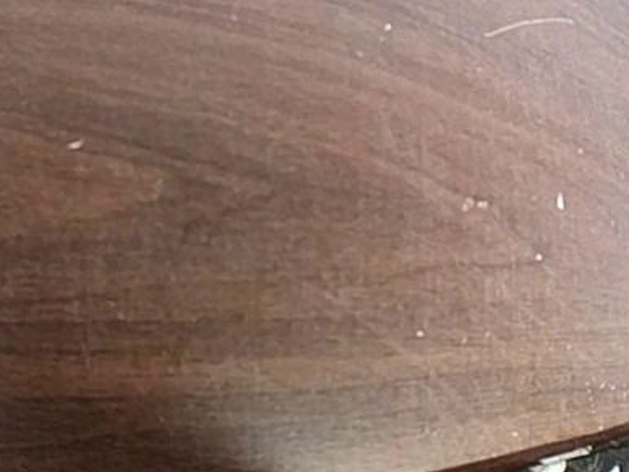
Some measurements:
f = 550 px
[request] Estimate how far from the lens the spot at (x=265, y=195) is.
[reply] 110 mm.
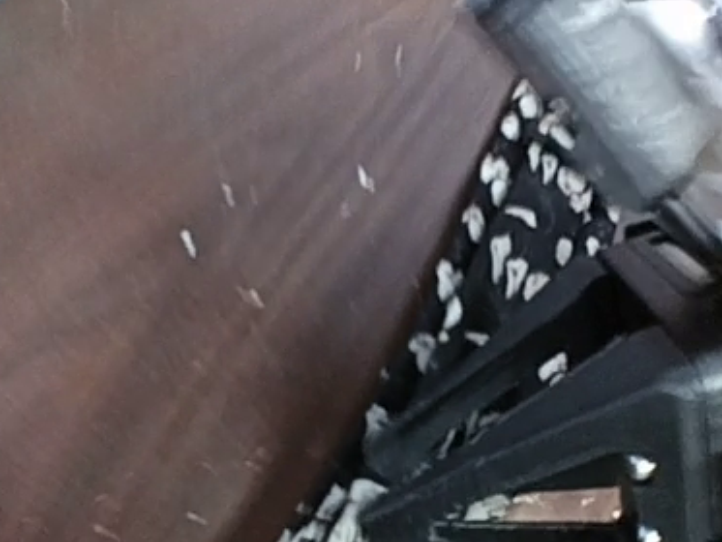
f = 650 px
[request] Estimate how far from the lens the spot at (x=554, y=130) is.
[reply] 268 mm.
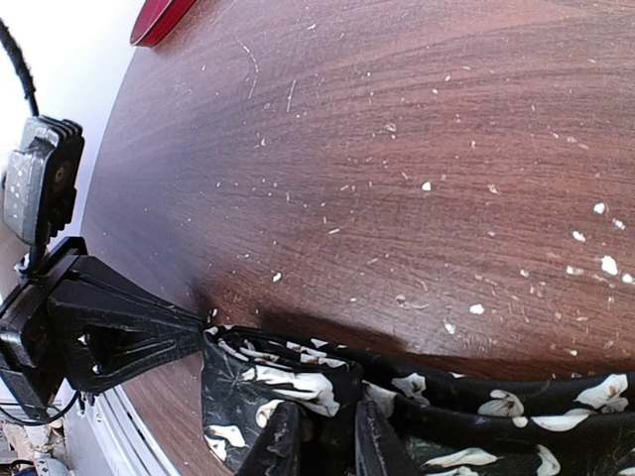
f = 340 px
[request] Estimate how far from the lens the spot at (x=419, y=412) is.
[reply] 81 mm.
